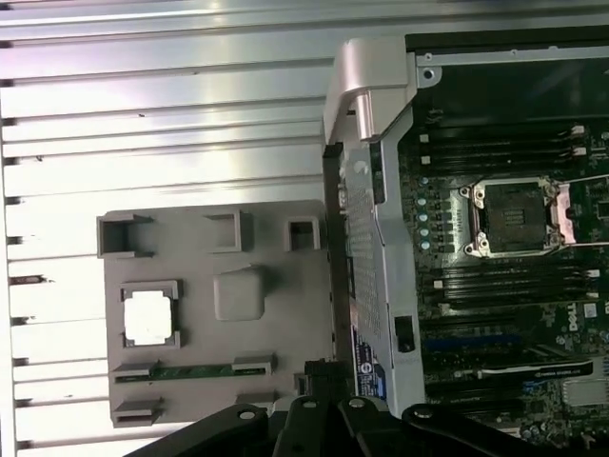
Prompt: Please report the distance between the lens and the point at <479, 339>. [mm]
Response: 356 mm

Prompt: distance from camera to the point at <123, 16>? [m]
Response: 0.381 m

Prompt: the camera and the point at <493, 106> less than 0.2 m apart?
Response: no

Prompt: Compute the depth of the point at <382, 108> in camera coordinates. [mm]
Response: 214 mm

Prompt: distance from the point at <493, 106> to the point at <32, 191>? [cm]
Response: 43.8 cm

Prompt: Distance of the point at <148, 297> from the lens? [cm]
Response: 35.0 cm

